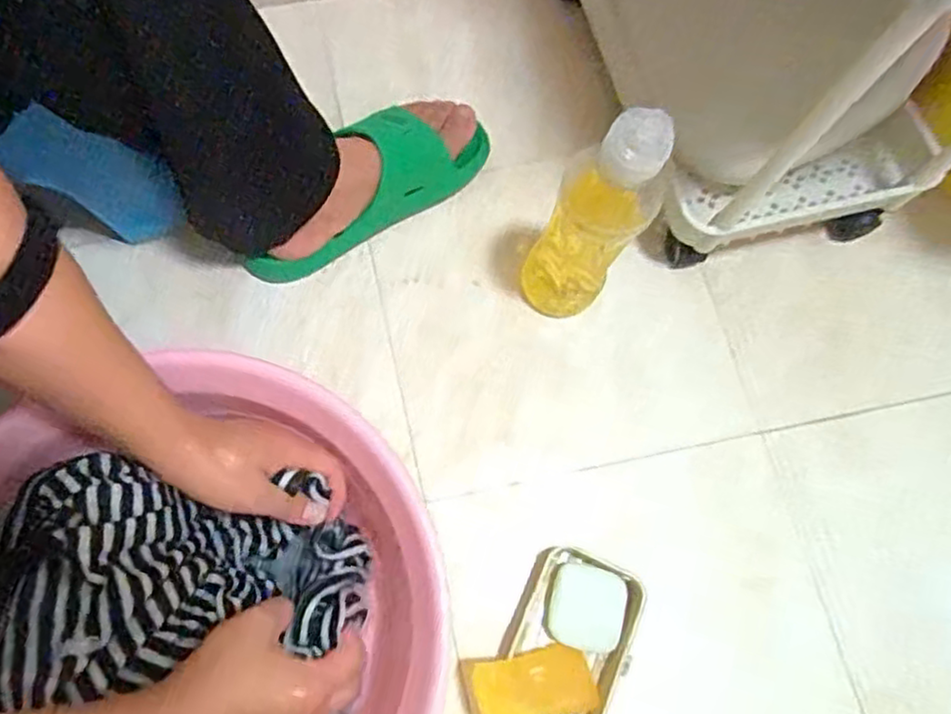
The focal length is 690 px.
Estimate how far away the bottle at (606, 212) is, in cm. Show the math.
Endpoints: (668, 115), (529, 307)
True size ≈ 18.0 cm
Size in the image = √((668 - 529)² + (307 - 115)²) = 237 px
Depth = focal length × true size / size in the image = 690 × 18.0 / 237 = 52.4 cm
